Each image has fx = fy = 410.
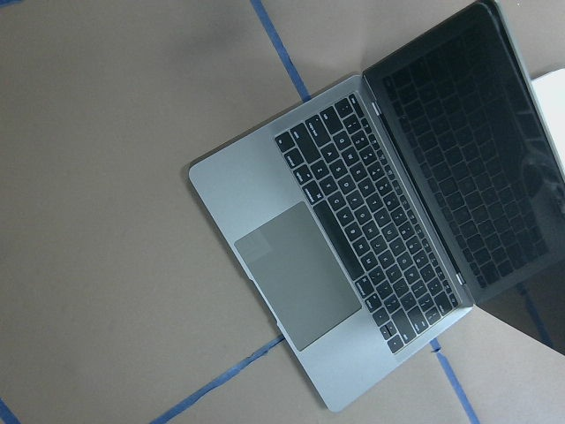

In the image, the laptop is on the right.
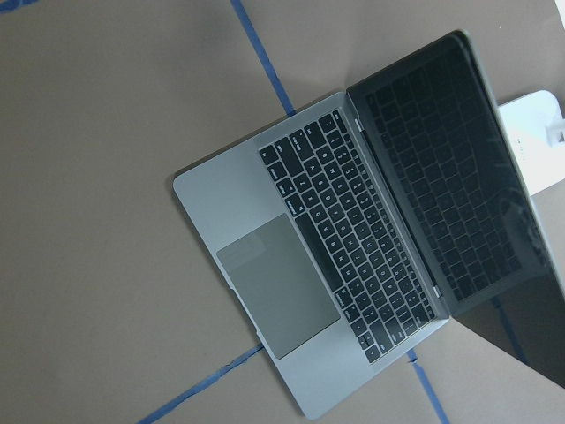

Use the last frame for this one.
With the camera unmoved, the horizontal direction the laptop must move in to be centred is left.
